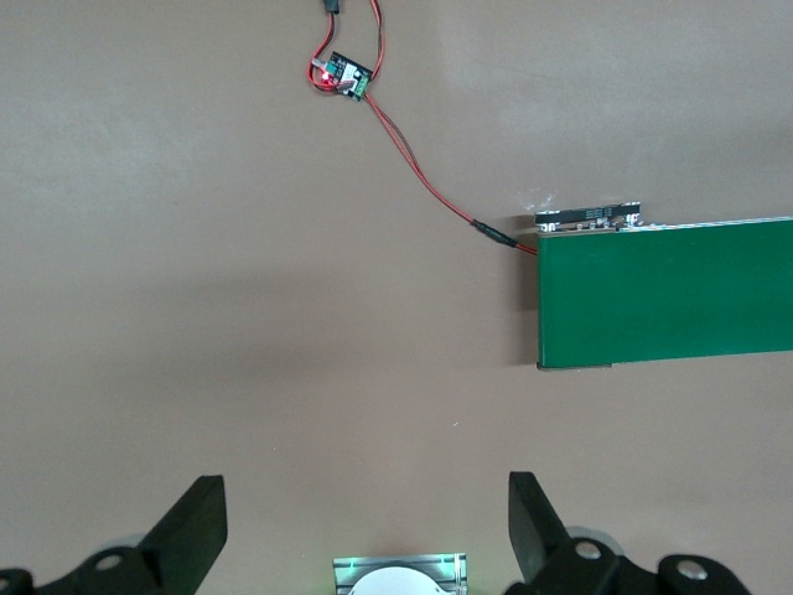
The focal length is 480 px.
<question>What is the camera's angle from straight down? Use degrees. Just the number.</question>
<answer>14</answer>
